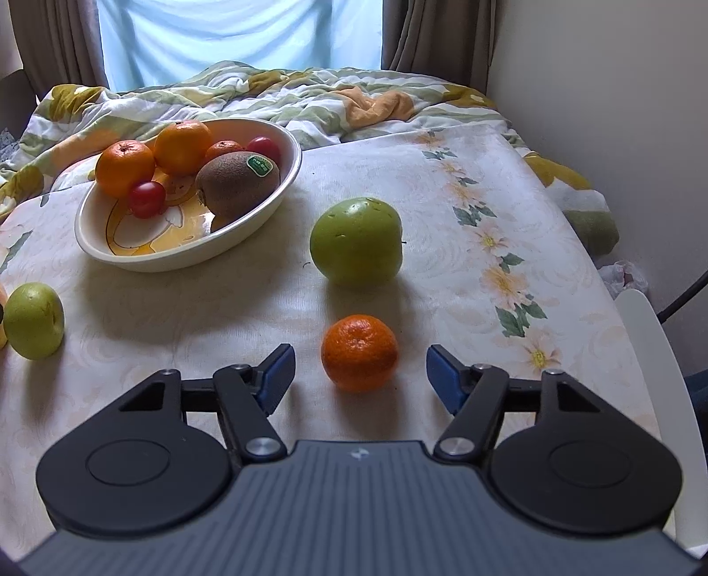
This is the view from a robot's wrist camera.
What is the distance between the camera and the flowered tablecloth located at <443, 186>?
Answer:
I'd estimate 0.271 meters.
What distance separates pixel <293, 336> from the camera?
Answer:
0.175 meters or so.
Is pixel <307, 385> nearer to the camera than pixel <470, 285>, or the other way round?
Answer:
Looks like pixel <307, 385>.
Pick the farther one: pixel <560, 131> or pixel <626, 308>.
Answer:
pixel <560, 131>
Along the viewing direction, how far away is pixel <92, 209>?
Answer:
Pixel <92, 209> sits about 0.206 meters away.
Could you estimate how far pixel <572, 350> is from the camera?
Answer:
It's 0.167 meters away.
